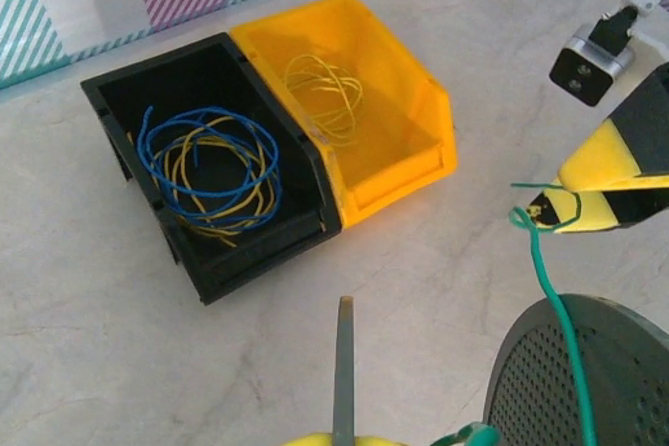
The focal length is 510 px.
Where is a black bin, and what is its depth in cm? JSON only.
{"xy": [208, 73], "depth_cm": 41.2}
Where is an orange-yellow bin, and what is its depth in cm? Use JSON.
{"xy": [389, 150], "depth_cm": 46.8}
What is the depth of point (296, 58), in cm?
44.0
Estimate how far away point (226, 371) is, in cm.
36.8
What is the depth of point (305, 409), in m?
0.363
